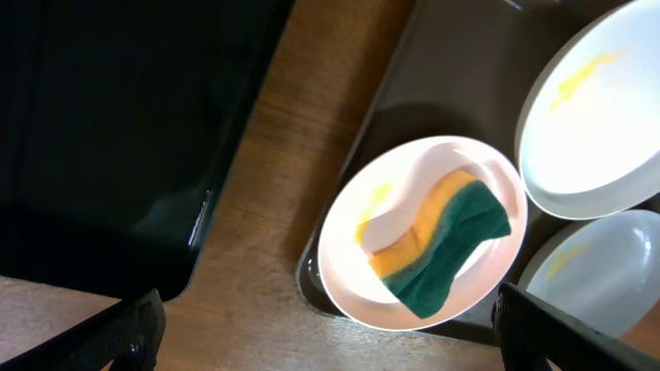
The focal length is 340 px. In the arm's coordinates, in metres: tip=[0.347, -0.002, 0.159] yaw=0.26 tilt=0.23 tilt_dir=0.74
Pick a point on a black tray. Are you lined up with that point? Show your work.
Black tray: at (477, 47)
Spot straight below the gripper: (284, 154)
Offset right in the image ≈ 0.147 m
Offset up in the image ≈ 0.078 m
Image right, in the arm's axes = (cos(yaw), sin(yaw)) = (cos(0.26), sin(0.26)) = (0.966, 0.257)
Image up, in the arm's axes = (-sin(yaw), cos(yaw)) = (-0.257, 0.966)
Move = offset right × image right + offset up × image up = 0.147 × (0.966, 0.257) + 0.078 × (-0.257, 0.966) = (0.122, 0.113) m
Target = tip + move = (0.347, -0.002) + (0.122, 0.113) = (0.469, 0.111) m
Length of the move = √(0.122² + 0.113²) = 0.166 m
Lined up (within 0.02 m)? 0.166 ≥ 0.02, so no
